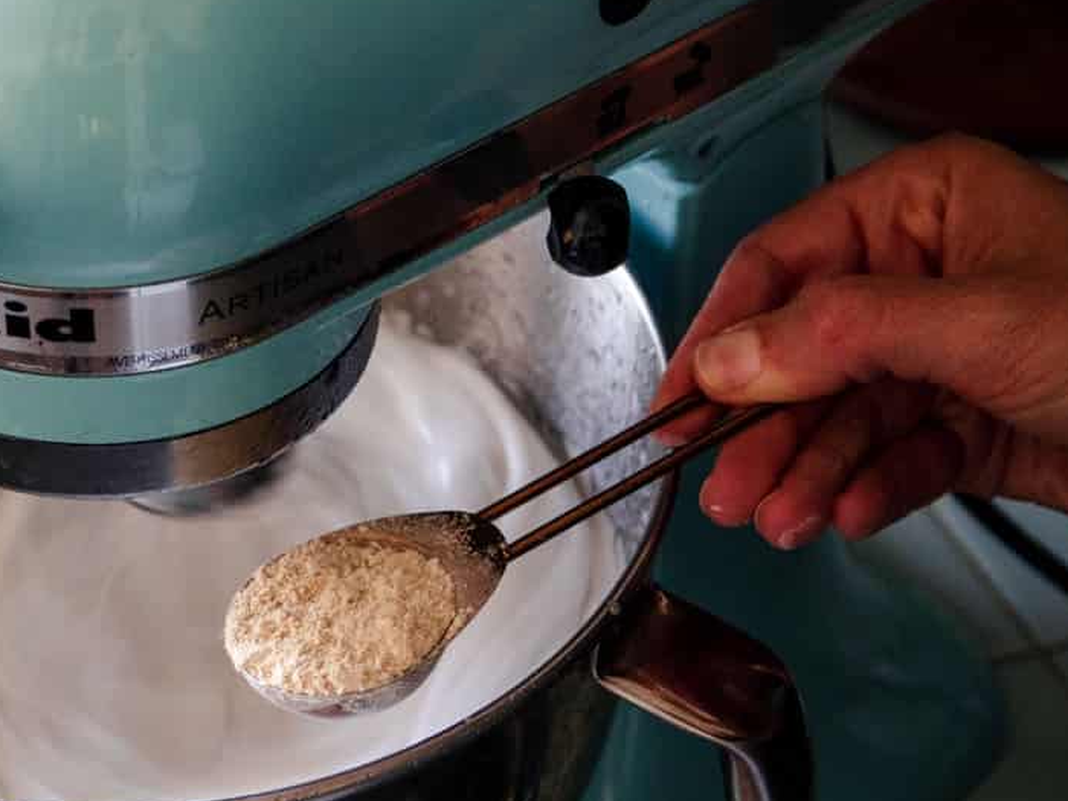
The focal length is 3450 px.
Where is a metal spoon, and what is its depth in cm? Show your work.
Position in the image: (488, 546)
Endpoints: (260, 693), (777, 405)
Apparent size = sqrt((777 - 260)^2 + (693 - 405)^2) = 592 px
Actual size: about 11.7 cm
Distance from the camera = focal length * actual size / apparent size = 3450 * 11.7 / 592 = 68.2 cm
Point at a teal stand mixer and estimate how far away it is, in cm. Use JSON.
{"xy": [319, 130], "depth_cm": 59.1}
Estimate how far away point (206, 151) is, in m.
0.580
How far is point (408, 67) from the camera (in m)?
0.599
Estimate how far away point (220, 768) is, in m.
0.756
